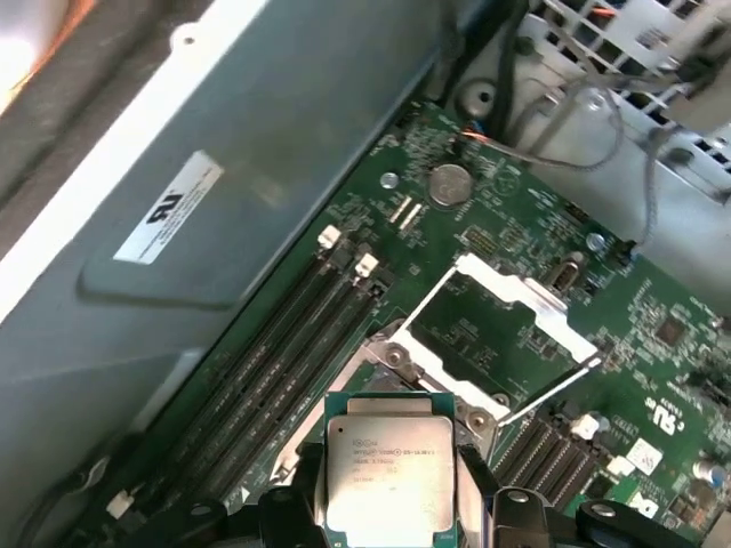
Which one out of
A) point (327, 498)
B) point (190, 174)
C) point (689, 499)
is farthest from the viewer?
point (689, 499)

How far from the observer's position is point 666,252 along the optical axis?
0.739 feet

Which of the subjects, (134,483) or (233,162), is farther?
(134,483)

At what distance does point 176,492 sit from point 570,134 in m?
0.258

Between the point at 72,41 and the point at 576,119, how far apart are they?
232 millimetres

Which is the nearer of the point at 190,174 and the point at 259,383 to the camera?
the point at 190,174

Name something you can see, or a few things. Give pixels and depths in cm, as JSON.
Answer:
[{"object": "CPU cover", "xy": [525, 299], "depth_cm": 15.9}]

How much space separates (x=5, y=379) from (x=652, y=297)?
0.785ft

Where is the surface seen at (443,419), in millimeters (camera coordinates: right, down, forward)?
(25, 46, 146)

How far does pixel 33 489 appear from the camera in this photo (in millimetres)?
150

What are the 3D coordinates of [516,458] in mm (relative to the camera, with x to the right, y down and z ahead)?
(67, 80, 200)

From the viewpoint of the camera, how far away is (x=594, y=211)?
22.7 cm

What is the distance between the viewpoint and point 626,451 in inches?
7.99

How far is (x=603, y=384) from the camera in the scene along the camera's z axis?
20.6 centimetres

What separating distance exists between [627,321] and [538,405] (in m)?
0.058

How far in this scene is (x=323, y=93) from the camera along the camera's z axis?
0.135m

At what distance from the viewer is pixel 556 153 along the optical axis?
0.231m

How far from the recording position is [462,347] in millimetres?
208
